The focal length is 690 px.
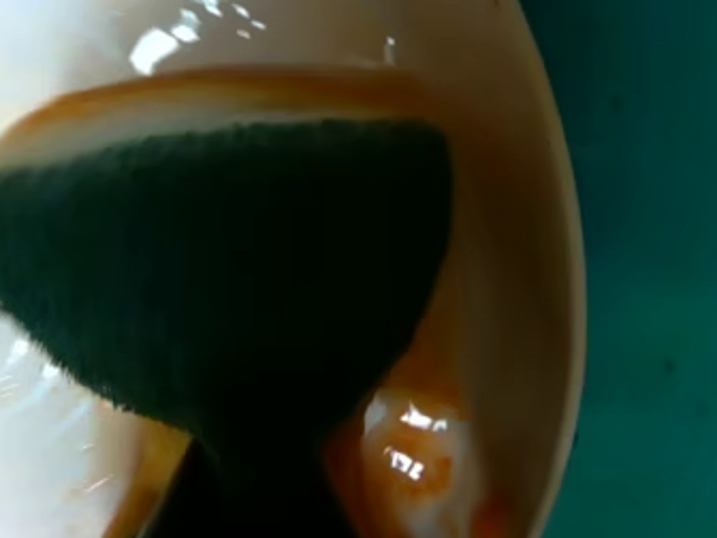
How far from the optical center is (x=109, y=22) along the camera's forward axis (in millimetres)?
89

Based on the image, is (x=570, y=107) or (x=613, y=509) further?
(x=613, y=509)

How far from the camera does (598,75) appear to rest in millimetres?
91

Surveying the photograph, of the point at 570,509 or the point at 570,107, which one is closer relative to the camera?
the point at 570,107

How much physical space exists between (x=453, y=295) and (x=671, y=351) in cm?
3.1

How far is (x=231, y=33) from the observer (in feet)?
0.289

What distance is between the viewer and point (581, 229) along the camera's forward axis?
100mm

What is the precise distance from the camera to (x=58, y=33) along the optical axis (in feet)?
0.295

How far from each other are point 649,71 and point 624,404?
47 mm

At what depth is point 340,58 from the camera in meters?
0.089

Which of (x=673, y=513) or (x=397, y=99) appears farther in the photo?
(x=673, y=513)

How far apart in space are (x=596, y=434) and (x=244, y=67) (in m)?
0.074

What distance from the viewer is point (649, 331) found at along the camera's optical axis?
10.3 centimetres

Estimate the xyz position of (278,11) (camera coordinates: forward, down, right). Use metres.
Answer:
(0.087, -0.033, -0.010)

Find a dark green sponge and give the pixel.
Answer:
(212, 257)

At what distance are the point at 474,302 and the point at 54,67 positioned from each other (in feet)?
0.224

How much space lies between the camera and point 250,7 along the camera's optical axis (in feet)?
0.285

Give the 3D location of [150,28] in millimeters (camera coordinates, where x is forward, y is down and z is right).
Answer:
(89, -32, -28)
